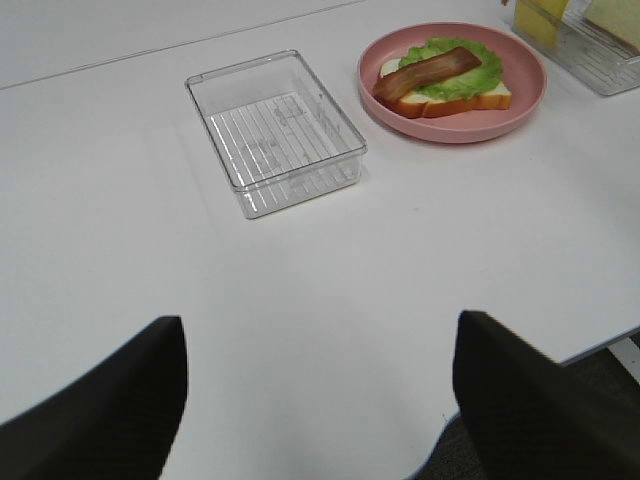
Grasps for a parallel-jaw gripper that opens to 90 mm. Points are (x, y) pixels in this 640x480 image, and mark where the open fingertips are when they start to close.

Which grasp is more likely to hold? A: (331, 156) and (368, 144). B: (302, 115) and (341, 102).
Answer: B

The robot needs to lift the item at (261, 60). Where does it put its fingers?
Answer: [[310, 127], [350, 111]]

